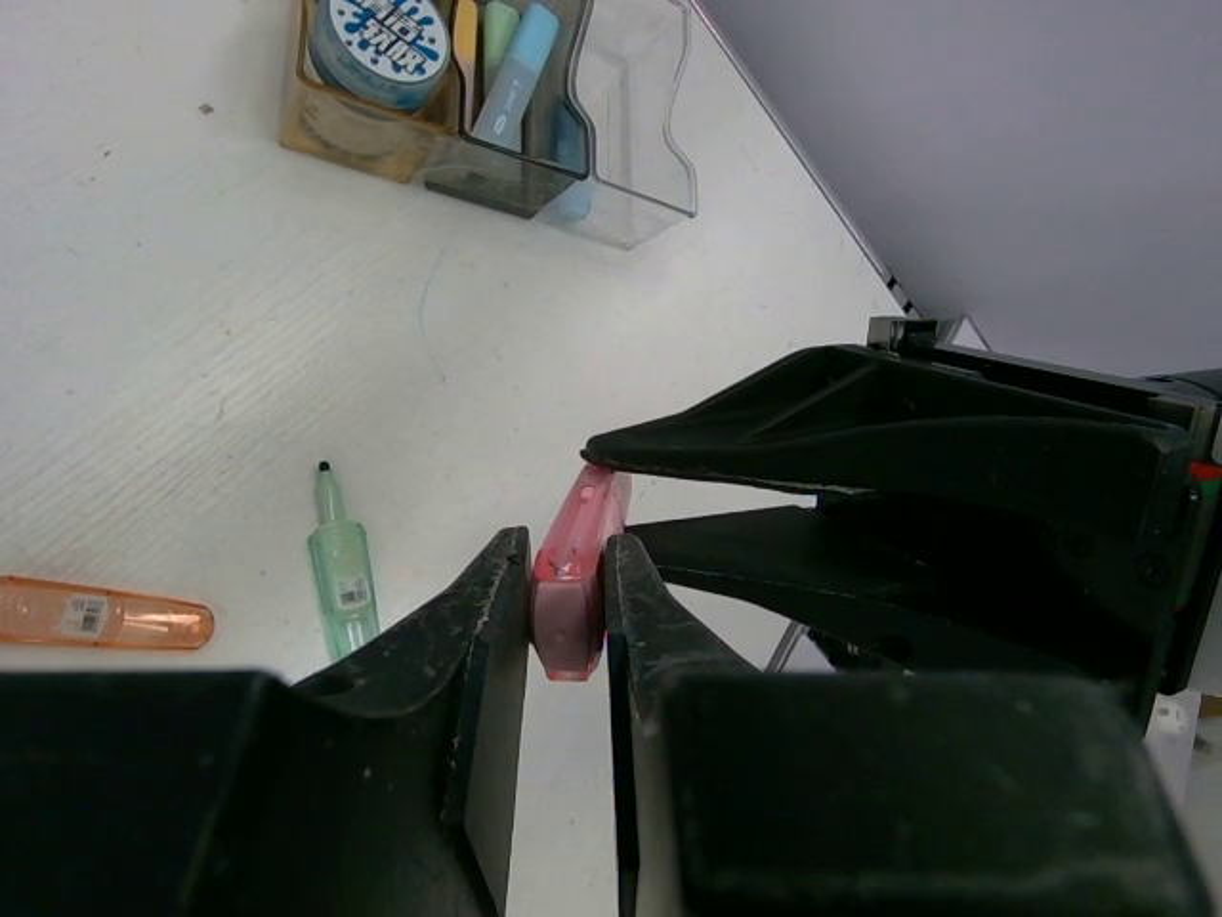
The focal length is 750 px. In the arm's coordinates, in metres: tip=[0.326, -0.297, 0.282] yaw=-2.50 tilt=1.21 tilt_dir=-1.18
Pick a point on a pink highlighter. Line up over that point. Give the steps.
Pink highlighter: at (566, 610)
Spot straight below the gripper: (569, 549)
Gap right in the picture ≈ -0.007 m
Gap up in the picture ≈ -0.012 m
Picture right, in the arm's axes = (cos(yaw), sin(yaw)) = (cos(-2.50), sin(-2.50)) = (-0.801, -0.598)
Picture up, in the arm's axes = (-sin(yaw), cos(yaw)) = (0.598, -0.801)
Move = gap right × picture right + gap up × picture up = -0.007 × (-0.801, -0.598) + (-0.012) × (0.598, -0.801) = (-0.002, 0.014) m
Goal = tip + move = (0.326, -0.297) + (-0.002, 0.014) = (0.324, -0.283) m
Length of the move = √((-0.002)² + 0.014²) = 0.014 m
Lined up before moving (within 0.02 m)? 0.014 < 0.02, so yes
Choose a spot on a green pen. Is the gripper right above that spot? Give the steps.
Green pen: at (337, 543)
Spot straight below the gripper: (569, 549)
Gap right in the picture ≈ 0.018 m (measured in the arm's xy plane; from this camera angle, the point appears left of the landing spot)
Gap up in the picture ≈ 0.033 m
Picture right, in the arm's axes = (cos(yaw), sin(yaw)) = (cos(-2.50), sin(-2.50)) = (-0.801, -0.598)
Picture up, in the arm's axes = (-sin(yaw), cos(yaw)) = (0.598, -0.801)
Move = gap right × picture right + gap up × picture up = 0.018 × (-0.801, -0.598) + 0.033 × (0.598, -0.801) = (0.005, -0.037) m
Goal = tip + move = (0.326, -0.297) + (0.005, -0.037) = (0.331, -0.334) m
Length of the move = √(0.005² + (-0.037)²) = 0.037 m
Lined up (within 0.02 m)? 0.037 ≥ 0.02, so no
